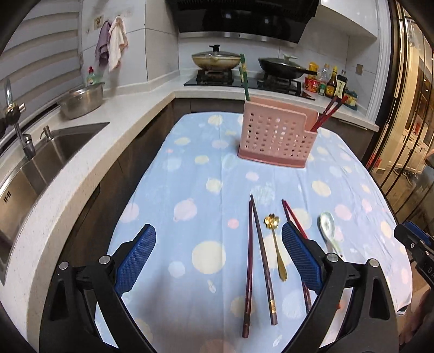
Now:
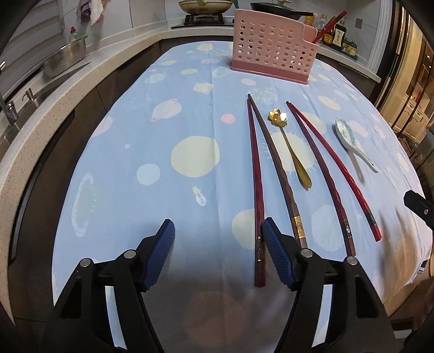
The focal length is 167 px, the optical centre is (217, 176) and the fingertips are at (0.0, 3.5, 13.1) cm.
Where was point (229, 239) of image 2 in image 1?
[229, 312]
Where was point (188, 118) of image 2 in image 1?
[202, 221]
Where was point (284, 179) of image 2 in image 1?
[268, 276]
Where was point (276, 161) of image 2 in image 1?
[264, 262]
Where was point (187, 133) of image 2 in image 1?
[202, 237]
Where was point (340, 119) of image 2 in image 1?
[325, 212]
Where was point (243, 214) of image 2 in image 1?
[238, 298]
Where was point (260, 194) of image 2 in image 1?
[250, 288]
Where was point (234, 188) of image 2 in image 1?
[234, 282]
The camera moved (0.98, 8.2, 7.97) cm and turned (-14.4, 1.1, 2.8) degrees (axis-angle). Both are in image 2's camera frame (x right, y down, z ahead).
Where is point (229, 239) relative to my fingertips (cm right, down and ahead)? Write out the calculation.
In image 1: (229, 312)
Lens distortion: too large to triangulate
Depth by eye: about 12.3 cm
Right of the camera: about 1.0 cm
Down from the camera: about 4.9 cm
Offset = (right, down, depth) - fingertips = (1.0, 4.9, 12.3) - (0.0, 3.5, 13.1) = (1.0, 1.4, -0.8) cm
Would closing now pinch that exact spot? maybe
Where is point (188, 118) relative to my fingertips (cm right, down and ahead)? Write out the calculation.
In image 1: (202, 221)
Lens distortion: too large to triangulate
Depth by eye: about 20.3 cm
Right of the camera: about -3.8 cm
Down from the camera: about -7.4 cm
Offset = (right, down, depth) - fingertips = (-3.8, -7.4, 20.3) - (0.0, 3.5, 13.1) = (-3.8, -10.9, 7.2) cm
Would closing now pinch that exact spot? no
